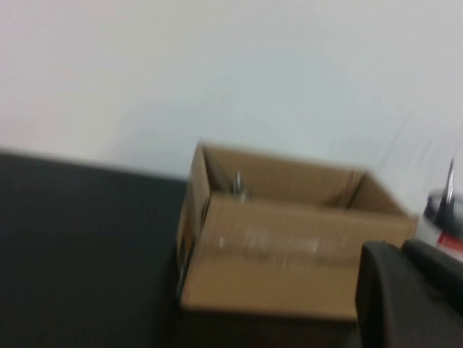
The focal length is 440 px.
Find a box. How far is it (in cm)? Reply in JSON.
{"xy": [277, 251], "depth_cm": 36.3}
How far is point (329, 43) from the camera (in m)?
0.550
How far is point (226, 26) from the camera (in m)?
0.522
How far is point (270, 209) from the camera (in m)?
0.335
